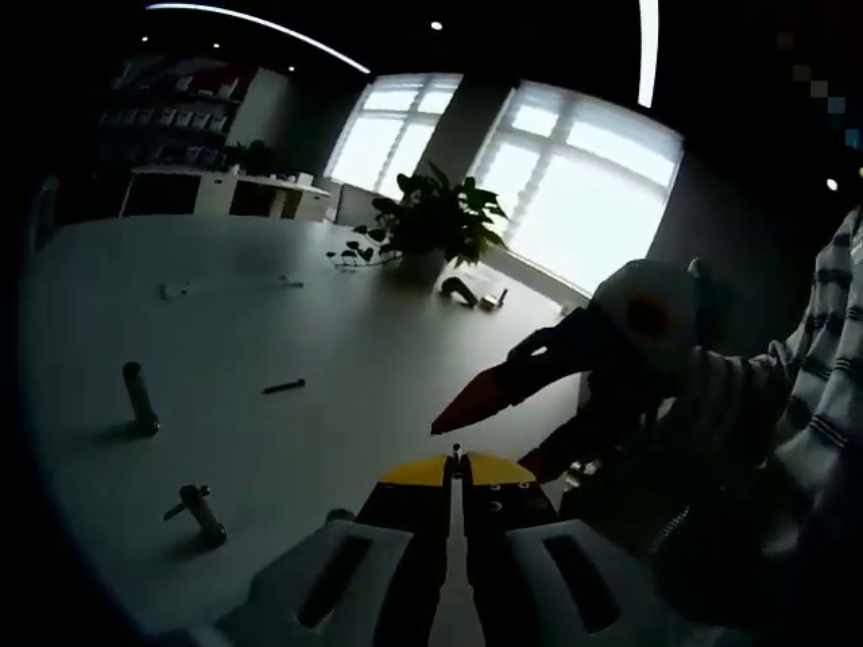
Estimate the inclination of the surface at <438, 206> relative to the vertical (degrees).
38

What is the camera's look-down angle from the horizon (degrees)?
22

